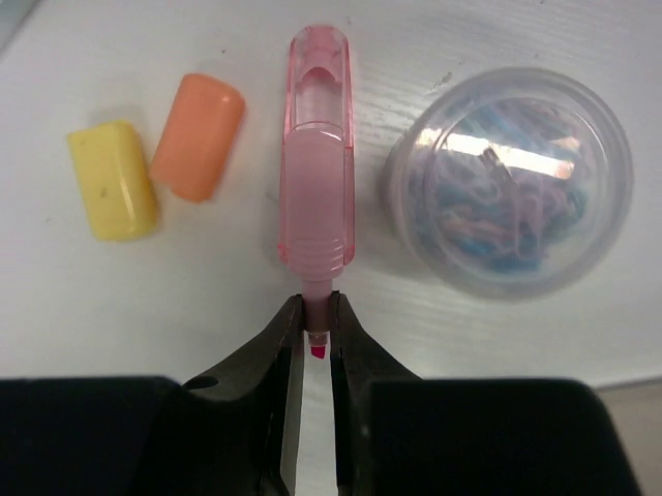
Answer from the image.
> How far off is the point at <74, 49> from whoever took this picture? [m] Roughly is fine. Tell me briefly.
0.15 m, roughly.
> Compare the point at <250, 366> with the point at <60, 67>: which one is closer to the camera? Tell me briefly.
The point at <250, 366>, I think.
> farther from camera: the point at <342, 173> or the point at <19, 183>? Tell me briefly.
The point at <19, 183> sits farther back.
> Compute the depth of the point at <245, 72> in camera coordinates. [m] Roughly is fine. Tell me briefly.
Roughly 0.15 m from the viewpoint.
